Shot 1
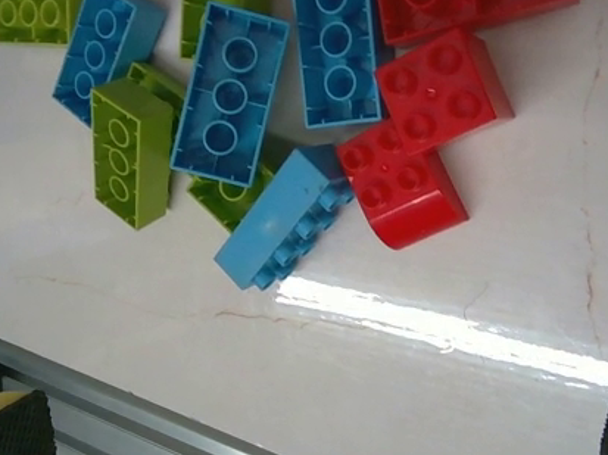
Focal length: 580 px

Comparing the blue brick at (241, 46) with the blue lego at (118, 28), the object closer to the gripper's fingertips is the blue brick.
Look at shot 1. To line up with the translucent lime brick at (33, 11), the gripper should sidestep left.
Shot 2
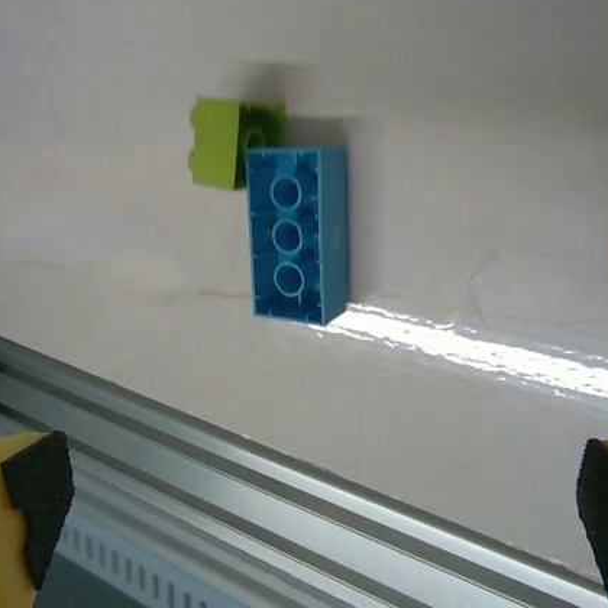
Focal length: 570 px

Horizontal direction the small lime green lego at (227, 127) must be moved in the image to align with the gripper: right.
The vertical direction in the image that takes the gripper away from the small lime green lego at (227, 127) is down.
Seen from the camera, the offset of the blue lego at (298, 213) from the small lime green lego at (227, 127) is 3cm right, 3cm down and 1cm forward.
